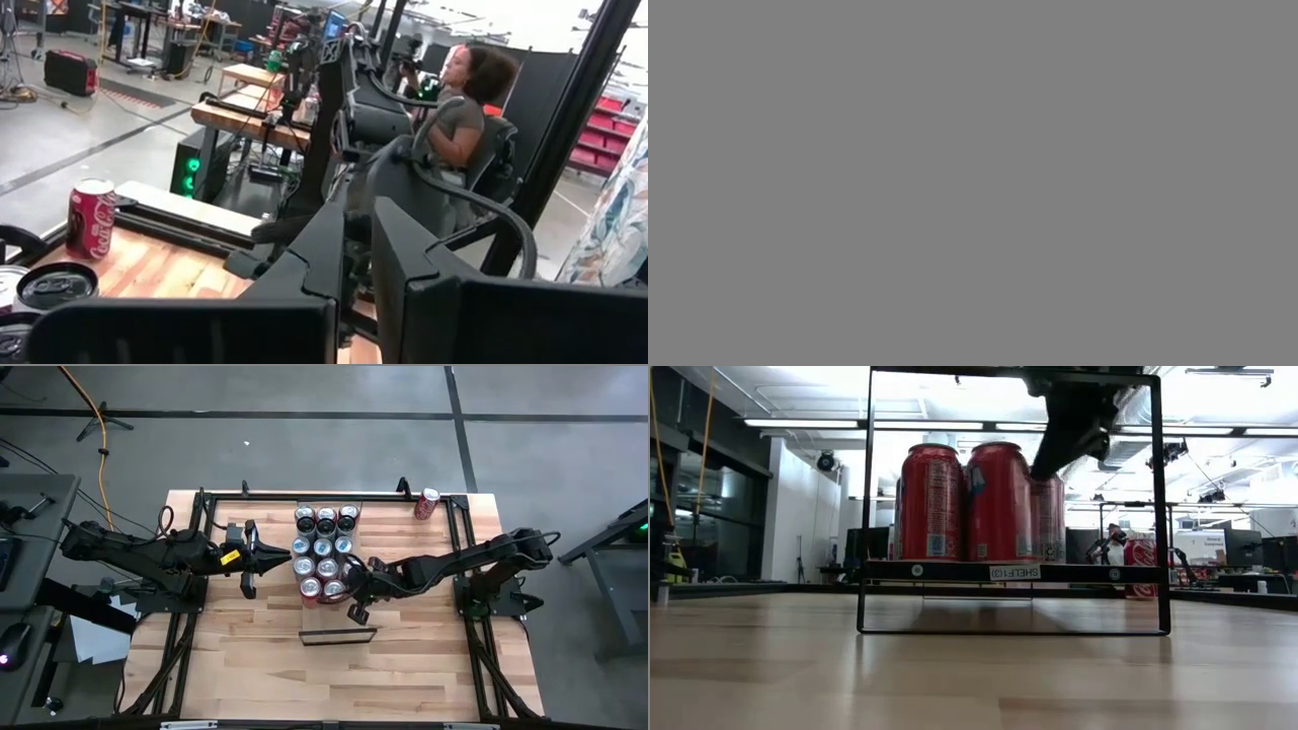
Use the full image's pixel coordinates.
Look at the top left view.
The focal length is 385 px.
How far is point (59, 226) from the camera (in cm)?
63.5
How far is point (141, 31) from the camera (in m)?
5.44
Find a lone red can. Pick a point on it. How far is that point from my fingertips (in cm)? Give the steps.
Where the fingertips would meet: at (343, 221), depth ≈ 11.0 cm
Lone red can: at (90, 219), depth ≈ 59.1 cm
Ahead = object depth - fingertip depth = 59.1 - 11.0 = 48.1 cm
Right of the fingertips ≈ -34.7 cm
Down from the fingertips ≈ 8.2 cm
Distance = √(ahead² + right² + down²) = √(48.1² + (-34.7)² + 8.2²) = 59.9 cm
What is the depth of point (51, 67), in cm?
411.0
